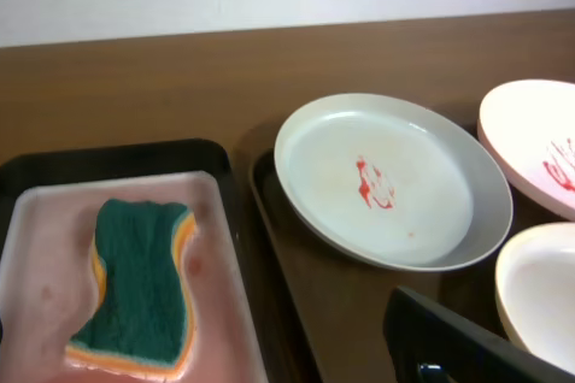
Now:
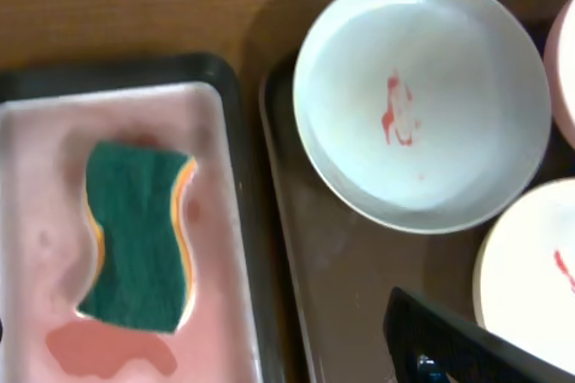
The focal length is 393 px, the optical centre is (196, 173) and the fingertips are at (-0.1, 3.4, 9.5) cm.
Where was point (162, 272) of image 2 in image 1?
[161, 305]
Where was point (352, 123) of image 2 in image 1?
[332, 193]
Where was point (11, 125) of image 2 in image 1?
[36, 205]
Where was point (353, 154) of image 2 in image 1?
[340, 217]
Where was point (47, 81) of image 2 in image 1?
[72, 165]
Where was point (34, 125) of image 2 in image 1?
[56, 204]
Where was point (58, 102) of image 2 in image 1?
[79, 188]
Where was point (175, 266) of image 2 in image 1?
[174, 297]
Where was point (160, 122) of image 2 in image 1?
[165, 200]
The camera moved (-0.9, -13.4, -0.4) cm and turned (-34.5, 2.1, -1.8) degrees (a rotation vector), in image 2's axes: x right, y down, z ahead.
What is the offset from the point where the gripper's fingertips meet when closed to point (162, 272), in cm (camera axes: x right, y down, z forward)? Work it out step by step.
Match in image 1: (161, 305)
Lens distortion: small
Without the rotation = (161, 305) rotated by (34.5, -2.1, 1.8) degrees = (146, 59)
Parallax in y = 59 - 272 = -213 px
Pixels from centre = 59 - 173 = -114 px
Depth = (focal length * move down - pixels from centre * move ahead) / parallax = (393 * (-13.4) - (-114) * (-0.4)) / (-213) = (-5266.2 - 45.6) / (-213) = -5311.8 / (-213) = 24.9 cm
Right of the camera = (x - centre x) * depth / focal length = (162 - 196) * 24.9 / 393 = -2.2 cm
Down from the camera = (y - centre y) * depth / focal length = (272 - 173) * 24.9 / 393 = 6.3 cm
From the fingertips = (right, down, depth) - fingertips = (-2.2, 6.3, 24.9) - (-0.1, 3.4, 9.5) = (-2.1, 2.9, 15.4) cm
Between the fingers? no
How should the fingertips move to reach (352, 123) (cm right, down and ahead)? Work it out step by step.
Match in image 1: (332, 193)
Lens distortion: small
Without the rotation = (332, 193) rotated by (34.5, -2.1, 1.8) degrees = (340, -62)
Parallax in y = -62 - 123 = -185 px
Pixels from centre = -62 - 173 = -235 px
Depth = (focal length * move down - pixels from centre * move ahead) / parallax = (393 * (-13.4) - (-235) * (-0.4)) / (-185) = (-5266.2 - 94) / (-185) = -5360.2 / (-185) = 29.0 cm
Right of the camera = (x - centre x) * depth / focal length = (352 - 196) * 29.0 / 393 = 11.5 cm
Down from the camera = (y - centre y) * depth / focal length = (123 - 173) * 29.0 / 393 = -3.7 cm
From the fingertips = (right, down, depth) - fingertips = (11.5, -3.7, 29.0) - (-0.1, 3.4, 9.5) = (11.6, -7.1, 19.5) cm
Between the fingers? no
